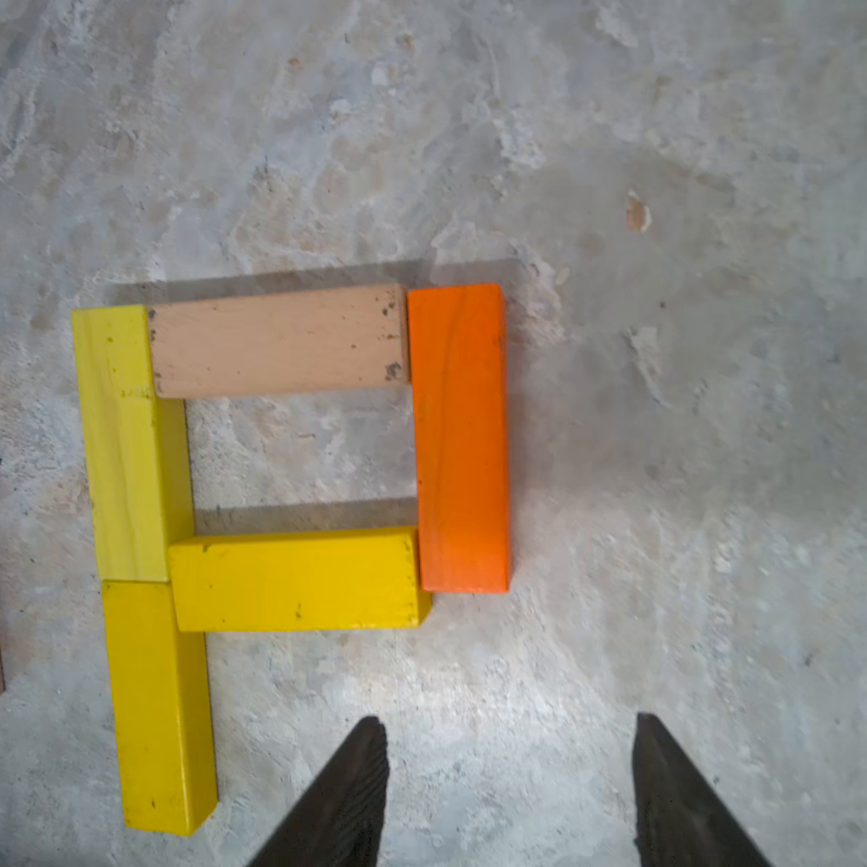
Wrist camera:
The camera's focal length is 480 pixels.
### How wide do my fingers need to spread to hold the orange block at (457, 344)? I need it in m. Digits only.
0.029

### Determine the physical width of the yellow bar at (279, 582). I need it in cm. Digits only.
3.1

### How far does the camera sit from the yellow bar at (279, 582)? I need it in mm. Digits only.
169

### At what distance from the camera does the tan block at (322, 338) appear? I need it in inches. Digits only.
6.2

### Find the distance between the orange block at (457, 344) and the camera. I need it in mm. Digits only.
150

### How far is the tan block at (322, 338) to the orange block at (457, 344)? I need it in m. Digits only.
0.046

